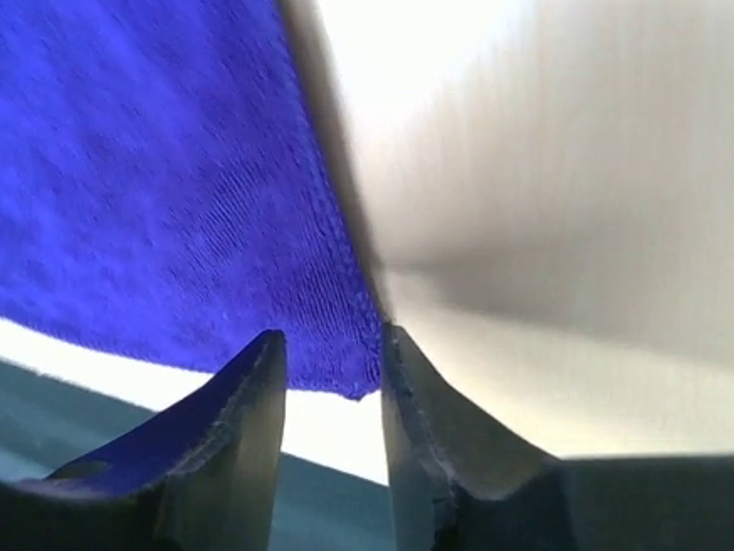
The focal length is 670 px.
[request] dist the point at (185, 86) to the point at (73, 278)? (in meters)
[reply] approx. 0.11 meters
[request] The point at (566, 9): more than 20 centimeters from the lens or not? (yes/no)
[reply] no
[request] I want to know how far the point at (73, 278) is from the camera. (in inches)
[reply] approx. 9 inches
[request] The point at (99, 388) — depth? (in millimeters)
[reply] approx. 312 millimeters
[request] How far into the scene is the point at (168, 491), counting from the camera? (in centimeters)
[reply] approx. 6 centimeters
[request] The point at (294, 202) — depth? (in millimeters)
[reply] approx. 155 millimeters
